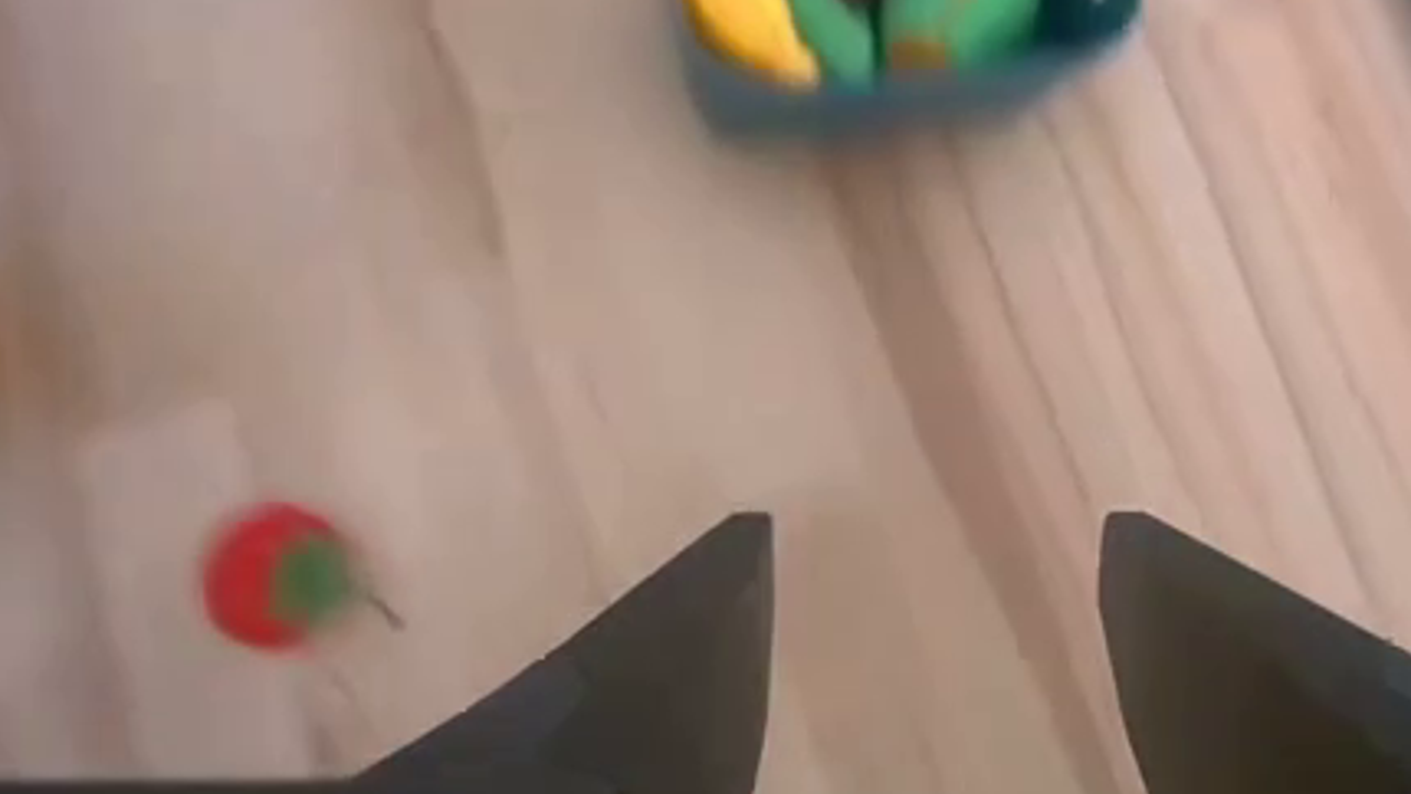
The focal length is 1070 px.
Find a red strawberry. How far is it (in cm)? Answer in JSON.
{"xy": [280, 585], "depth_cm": 28.0}
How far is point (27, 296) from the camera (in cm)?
31.8
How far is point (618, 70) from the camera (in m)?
0.373
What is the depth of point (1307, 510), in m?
0.389
